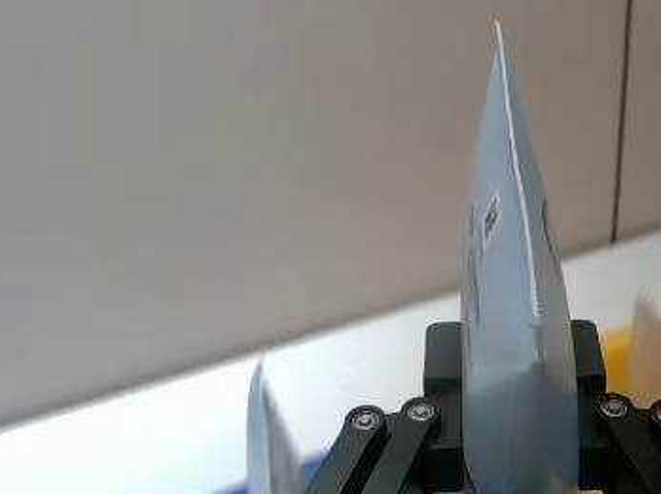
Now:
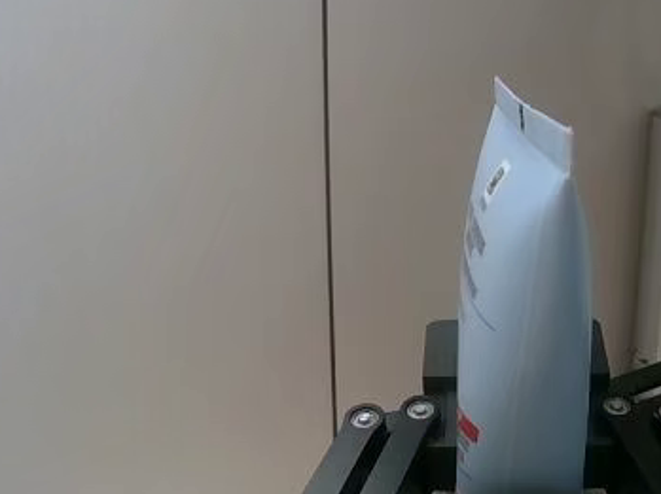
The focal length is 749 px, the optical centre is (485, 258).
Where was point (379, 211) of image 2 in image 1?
out of view
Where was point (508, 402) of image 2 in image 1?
moved
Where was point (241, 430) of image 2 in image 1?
[530, 113]
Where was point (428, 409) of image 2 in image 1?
on the gripper
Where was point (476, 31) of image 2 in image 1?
out of view
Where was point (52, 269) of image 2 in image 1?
out of view
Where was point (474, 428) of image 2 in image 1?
moved
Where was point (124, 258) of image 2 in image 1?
out of view
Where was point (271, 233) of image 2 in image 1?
out of view
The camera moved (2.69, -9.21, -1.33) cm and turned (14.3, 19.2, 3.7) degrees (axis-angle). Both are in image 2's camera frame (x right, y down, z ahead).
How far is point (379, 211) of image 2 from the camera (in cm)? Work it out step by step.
Same point in image 1: out of view, so can't triangulate
Depth by eye ≈ 59.5 cm
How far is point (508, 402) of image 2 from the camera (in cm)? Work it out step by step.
Same point in image 1: it moved, so can't triangulate
Depth by eye ≈ 14.3 cm
